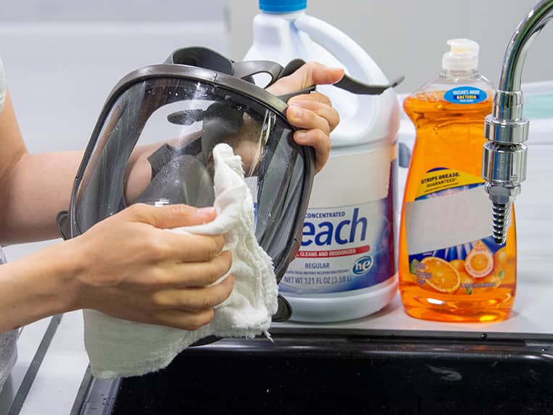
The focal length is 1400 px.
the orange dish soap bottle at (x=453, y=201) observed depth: 124.6 cm
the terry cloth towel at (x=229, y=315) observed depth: 102.3 cm
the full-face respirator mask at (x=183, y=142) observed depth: 106.7 cm
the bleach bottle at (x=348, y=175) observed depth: 122.4 cm
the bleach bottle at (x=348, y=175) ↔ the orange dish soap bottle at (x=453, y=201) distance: 10.2 cm
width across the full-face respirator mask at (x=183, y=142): 17.4 cm
